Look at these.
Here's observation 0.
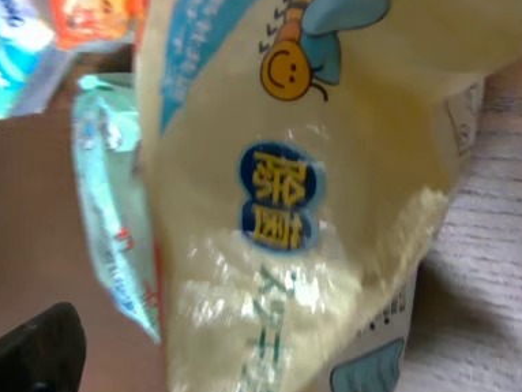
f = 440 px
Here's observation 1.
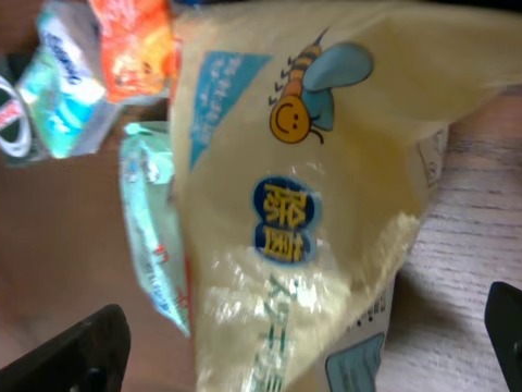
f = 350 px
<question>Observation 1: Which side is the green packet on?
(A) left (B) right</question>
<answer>A</answer>
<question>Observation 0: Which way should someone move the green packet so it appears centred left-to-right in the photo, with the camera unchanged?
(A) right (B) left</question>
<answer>A</answer>
